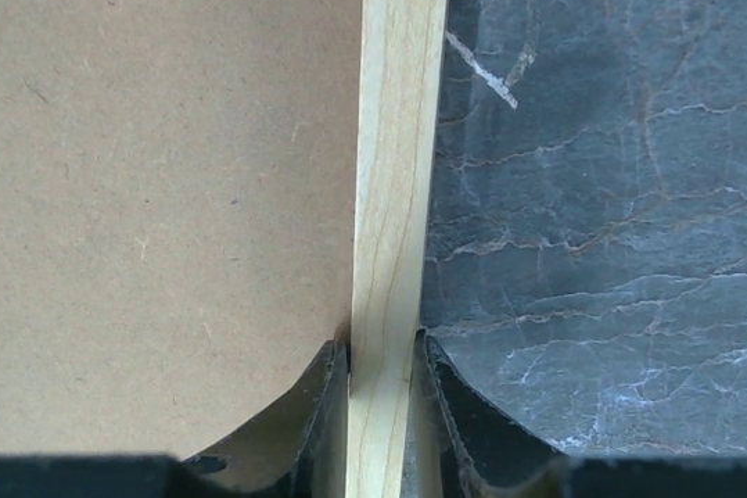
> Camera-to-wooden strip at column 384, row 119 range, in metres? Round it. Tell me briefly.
About 0.12 m from the camera.
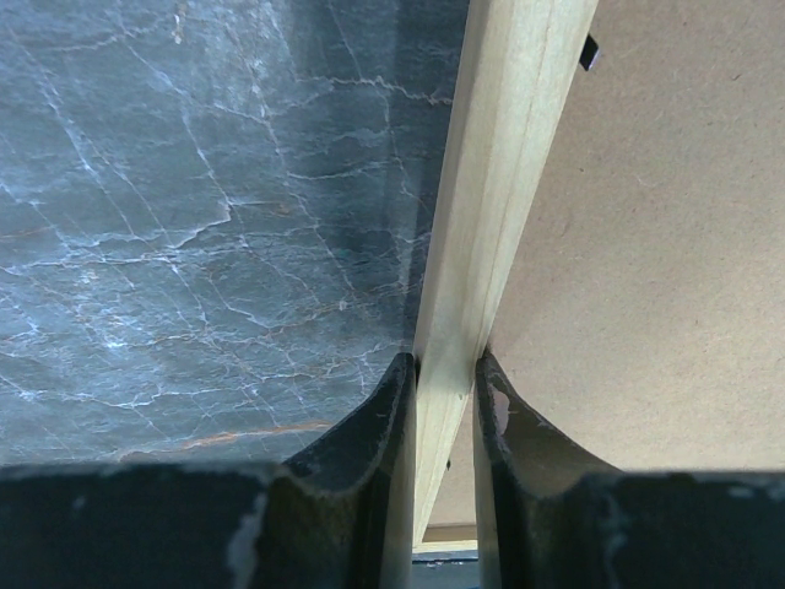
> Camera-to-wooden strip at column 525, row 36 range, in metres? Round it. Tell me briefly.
About 0.08 m from the camera.
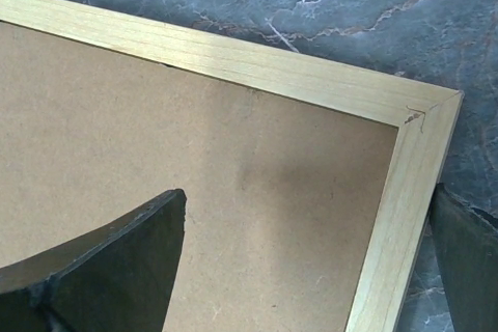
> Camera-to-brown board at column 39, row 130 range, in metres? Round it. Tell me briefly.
About 0.21 m from the camera.
